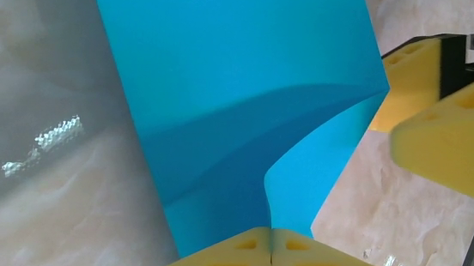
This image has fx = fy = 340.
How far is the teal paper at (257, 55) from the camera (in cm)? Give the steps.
Actual size ≈ 9.5 cm
Endpoints: (125, 92), (370, 25)
Size in the image = √((370 − 125)² + (92 − 25)²) = 254 px
Distance from the camera = focal length × actual size ÷ size in the image = 340 × 9.5 ÷ 254 = 12.7 cm
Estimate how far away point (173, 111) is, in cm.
11.3
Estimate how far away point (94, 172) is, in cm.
12.6
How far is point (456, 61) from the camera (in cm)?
16.3
